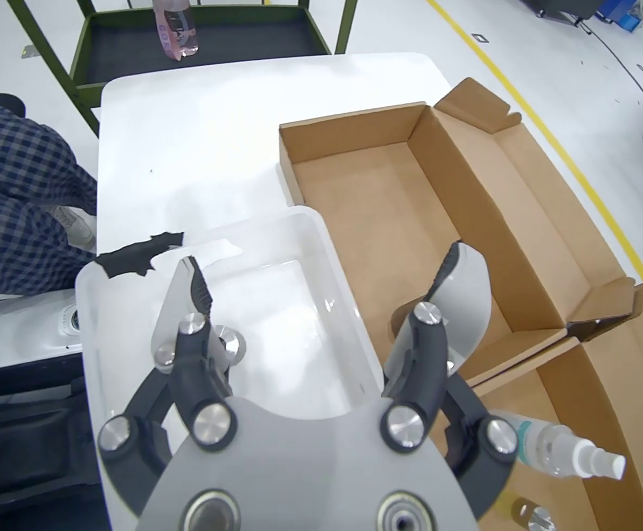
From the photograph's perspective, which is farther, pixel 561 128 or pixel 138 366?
pixel 561 128

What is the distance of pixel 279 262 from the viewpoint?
0.308 metres

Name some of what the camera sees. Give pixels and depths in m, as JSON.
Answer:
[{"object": "tray", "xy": [331, 253], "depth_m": 0.217}]

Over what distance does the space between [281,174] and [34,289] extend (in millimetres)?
529

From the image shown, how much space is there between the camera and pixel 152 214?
0.310 meters

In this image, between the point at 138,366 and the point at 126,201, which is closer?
the point at 138,366

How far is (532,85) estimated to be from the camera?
1.634 meters

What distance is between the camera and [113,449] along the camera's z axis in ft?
0.222

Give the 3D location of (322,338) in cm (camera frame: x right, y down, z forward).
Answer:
(-0.3, 7.9, 28.9)

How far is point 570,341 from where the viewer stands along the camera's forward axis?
0.249 m

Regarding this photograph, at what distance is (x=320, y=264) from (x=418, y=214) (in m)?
0.182

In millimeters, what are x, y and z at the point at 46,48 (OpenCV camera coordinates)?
(-524, -409, 401)

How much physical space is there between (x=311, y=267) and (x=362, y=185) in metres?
0.149

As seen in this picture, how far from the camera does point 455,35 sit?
1.714 metres

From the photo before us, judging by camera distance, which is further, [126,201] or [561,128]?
[561,128]

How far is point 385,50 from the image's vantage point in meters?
1.528

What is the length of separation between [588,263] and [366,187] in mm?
370

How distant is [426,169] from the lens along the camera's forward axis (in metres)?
0.371
